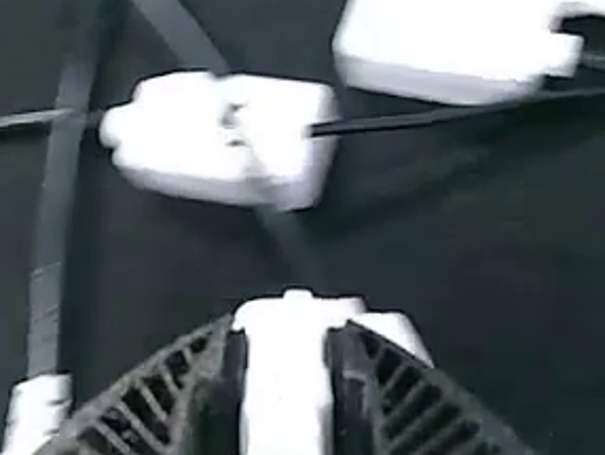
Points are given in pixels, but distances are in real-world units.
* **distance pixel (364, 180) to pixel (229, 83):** 4.5 centimeters
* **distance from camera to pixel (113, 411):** 11.3 centimeters
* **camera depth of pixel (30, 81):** 29.3 centimeters
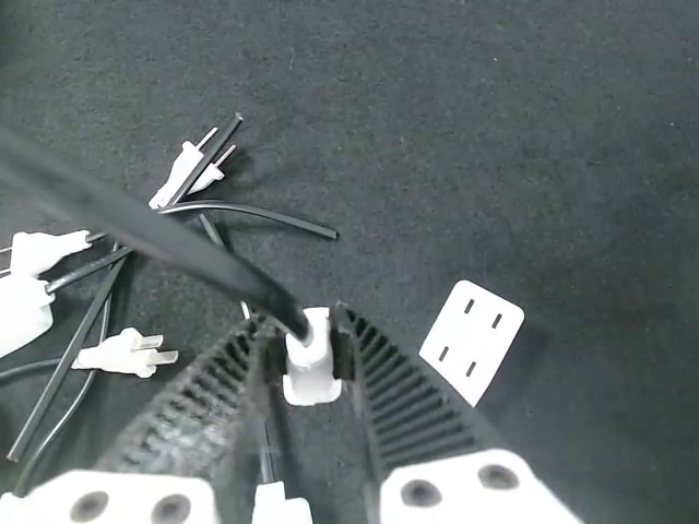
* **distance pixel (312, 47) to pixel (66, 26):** 16.9 centimeters
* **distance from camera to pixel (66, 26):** 31.9 centimeters
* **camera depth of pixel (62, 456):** 22.6 centimeters
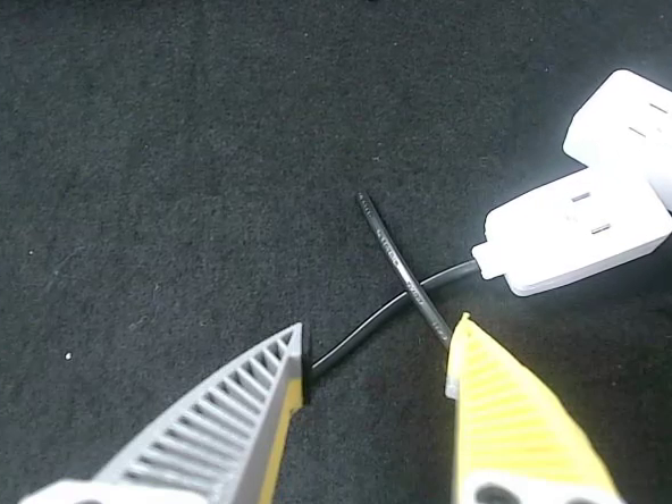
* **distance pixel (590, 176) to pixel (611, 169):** 0.7 centimeters
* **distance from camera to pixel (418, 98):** 20.9 centimeters
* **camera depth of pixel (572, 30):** 21.1 centimeters
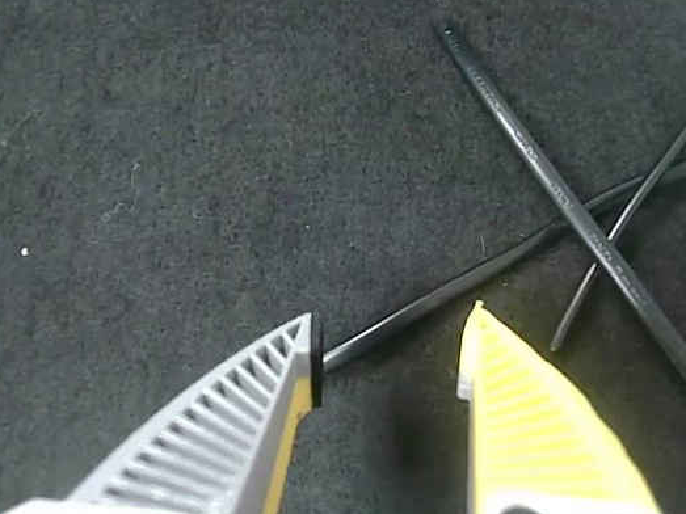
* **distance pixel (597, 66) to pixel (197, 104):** 11.0 centimeters
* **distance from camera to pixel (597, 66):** 15.5 centimeters
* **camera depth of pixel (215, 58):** 17.4 centimeters
